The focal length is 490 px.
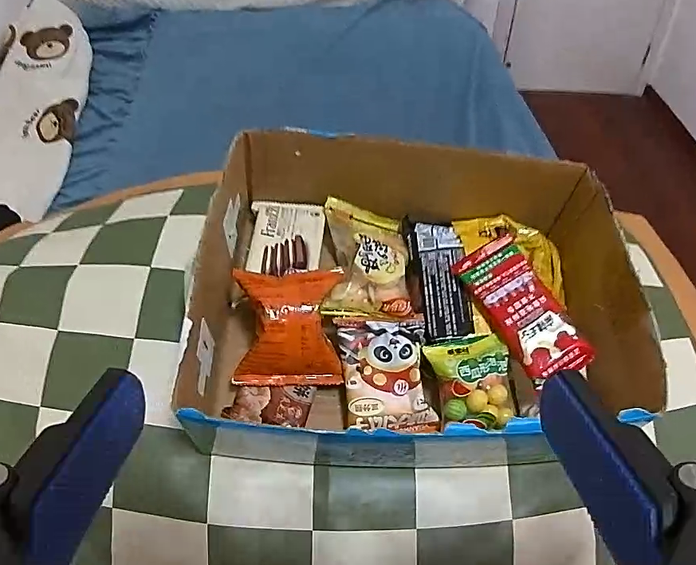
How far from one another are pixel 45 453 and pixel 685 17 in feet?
7.658

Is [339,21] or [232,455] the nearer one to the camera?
[232,455]

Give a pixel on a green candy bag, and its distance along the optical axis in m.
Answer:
(469, 381), 0.350 m

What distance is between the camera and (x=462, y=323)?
38.6 cm

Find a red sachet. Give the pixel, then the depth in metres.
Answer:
(524, 305), 0.371 metres

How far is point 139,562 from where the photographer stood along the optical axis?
29.8cm

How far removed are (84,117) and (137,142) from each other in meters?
0.210

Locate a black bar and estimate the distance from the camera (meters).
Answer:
(440,277), 0.410 meters

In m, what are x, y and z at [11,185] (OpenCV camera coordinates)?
(-0.724, -0.189, 0.860)

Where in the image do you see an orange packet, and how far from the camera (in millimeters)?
[289,333], 343 millimeters

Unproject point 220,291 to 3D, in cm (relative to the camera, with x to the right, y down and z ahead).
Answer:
(-9.7, 0.8, 36.6)

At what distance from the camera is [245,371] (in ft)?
1.157

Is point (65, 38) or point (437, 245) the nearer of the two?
point (437, 245)

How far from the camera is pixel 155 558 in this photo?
0.988ft

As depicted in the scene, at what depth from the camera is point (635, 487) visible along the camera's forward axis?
2.65 inches

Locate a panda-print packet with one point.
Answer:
(384, 381)

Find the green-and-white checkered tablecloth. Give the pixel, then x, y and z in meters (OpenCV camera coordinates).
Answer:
[336,549], at (-0.007, 0.196, 0.321)

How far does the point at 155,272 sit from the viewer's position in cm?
41.3

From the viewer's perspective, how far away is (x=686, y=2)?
143.6 centimetres

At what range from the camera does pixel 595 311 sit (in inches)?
15.40

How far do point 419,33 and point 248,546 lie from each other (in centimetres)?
135.8

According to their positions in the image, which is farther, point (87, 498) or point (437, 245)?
point (437, 245)

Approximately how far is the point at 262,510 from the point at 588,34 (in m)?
2.070
